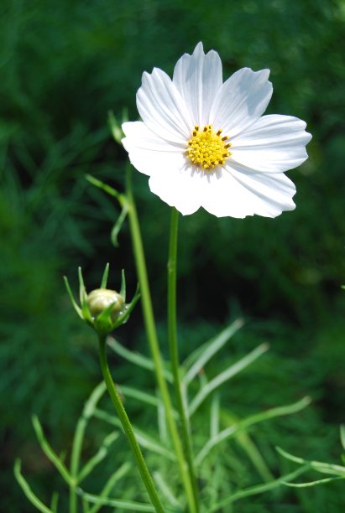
[request] Is the breadth of the white cosmos flower smaller than 1.5 in?
a. Yes b. No
[reply] b
[request] Which is the closer of the two, the white petal near (250, 194) or the green leaf near (249, 423)?
a. the white petal b. the green leaf
[reply] a
